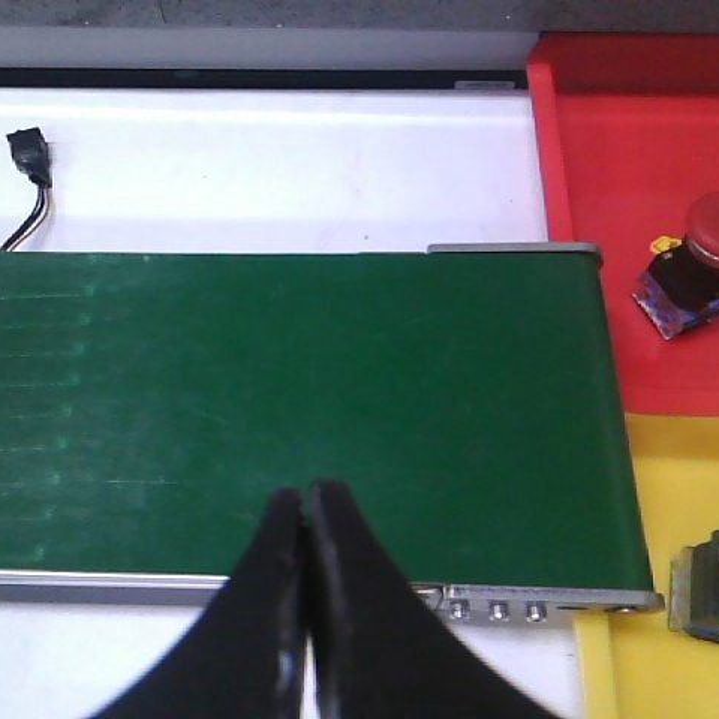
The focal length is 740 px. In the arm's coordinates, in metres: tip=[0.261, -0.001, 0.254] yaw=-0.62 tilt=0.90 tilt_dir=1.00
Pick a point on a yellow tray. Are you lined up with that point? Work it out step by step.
Yellow tray: at (709, 472)
Going straight down, the gripper lands at: (351, 679)
Offset right in the image: about 0.173 m
Offset up in the image: about 0.095 m
Image right, in the arm's axes = (cos(yaw), sin(yaw)) = (cos(-0.62), sin(-0.62)) = (0.814, -0.581)
Image up, in the arm's axes = (-sin(yaw), cos(yaw)) = (0.581, 0.814)
Move = offset right * image right + offset up * image up = 0.173 * (0.814, -0.581) + 0.095 * (0.581, 0.814) = (0.196, -0.023) m
Target = tip + move = (0.261, -0.001) + (0.196, -0.023) = (0.457, -0.024) m
Length of the move = sqrt(0.196^2 + (-0.023)^2) = 0.197 m
Lined up (within 0.02 m)? 0.197 >= 0.02, so no
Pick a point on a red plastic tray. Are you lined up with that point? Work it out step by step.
Red plastic tray: at (653, 120)
Going straight down, the gripper lands at: (351, 679)
Offset right in the image: about 0.199 m
Offset up in the image: about 0.319 m
Image right, in the arm's axes = (cos(yaw), sin(yaw)) = (cos(-0.62), sin(-0.62)) = (0.814, -0.581)
Image up, in the arm's axes = (-sin(yaw), cos(yaw)) = (0.581, 0.814)
Move = offset right * image right + offset up * image up = 0.199 * (0.814, -0.581) + 0.319 * (0.581, 0.814) = (0.347, 0.144) m
Target = tip + move = (0.261, -0.001) + (0.347, 0.144) = (0.608, 0.143) m
Length of the move = sqrt(0.347^2 + 0.144^2) = 0.376 m
Lined up (within 0.02 m)? 0.376 >= 0.02, so no
